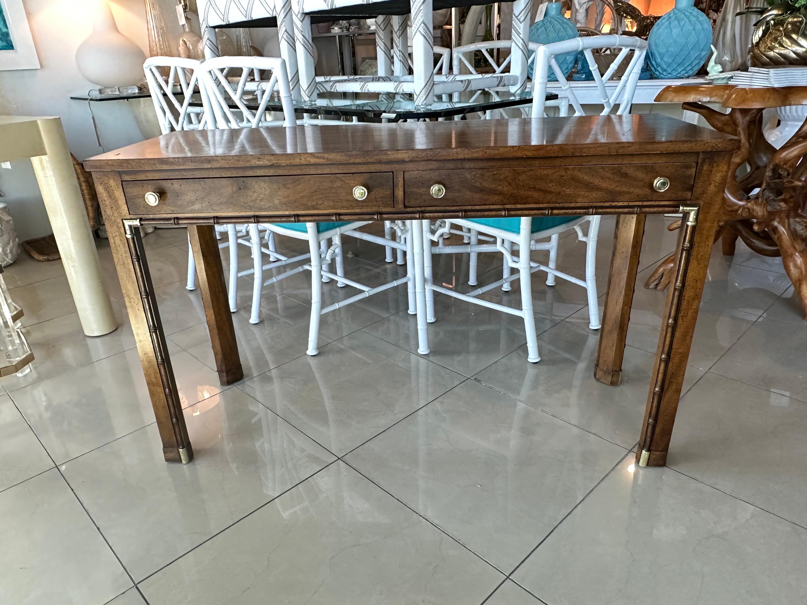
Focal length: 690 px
<question>Depth of the faux bamboo table leg at (x=682, y=312) from the viewer in m?</question>
<answer>~1.37 m</answer>
<question>Give the 3D distance separating the wood table top at (x=413, y=143) and the glass top dining table at (x=385, y=102). Report lengths in m.</question>
<answer>~0.71 m</answer>
<question>How wide is the faux bamboo table leg at (x=682, y=312), so I know how far to open the claw in m?</question>
<answer>~0.06 m</answer>
